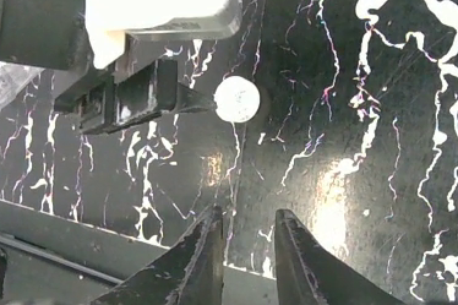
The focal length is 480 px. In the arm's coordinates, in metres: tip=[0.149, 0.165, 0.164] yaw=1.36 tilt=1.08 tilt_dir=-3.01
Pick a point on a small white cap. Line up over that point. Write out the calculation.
Small white cap: pixel (236, 97)
Where the gripper would land: (390, 216)
Error right in the image ≈ -0.104 m
Error up in the image ≈ 0.084 m
Image right, in the arm's axes = (cos(yaw), sin(yaw)) = (cos(1.36), sin(1.36)) = (0.209, 0.978)
Image up, in the arm's axes = (-sin(yaw), cos(yaw)) = (-0.978, 0.209)
Move = error right × image right + error up × image up = -0.104 × (0.209, 0.978) + 0.084 × (-0.978, 0.209) = (-0.104, -0.084) m
Goal = tip + move = (0.149, 0.165) + (-0.104, -0.084) = (0.045, 0.081) m
Length of the move = √((-0.104)² + (-0.084)²) = 0.134 m
Lined up already (within 0.02 m)? 0.134 ≥ 0.02, so no
